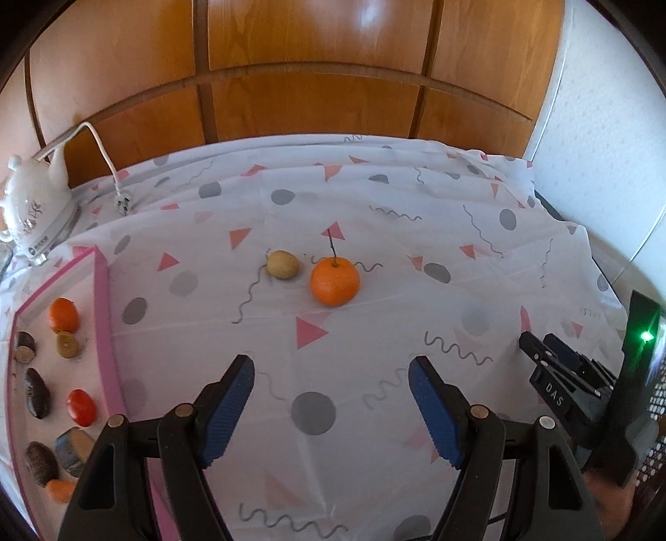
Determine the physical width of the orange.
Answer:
Approximately 0.040 m
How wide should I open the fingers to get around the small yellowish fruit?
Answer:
Approximately 0.031 m
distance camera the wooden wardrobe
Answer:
Approximately 0.306 m
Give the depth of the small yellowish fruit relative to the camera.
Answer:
Approximately 0.220 m
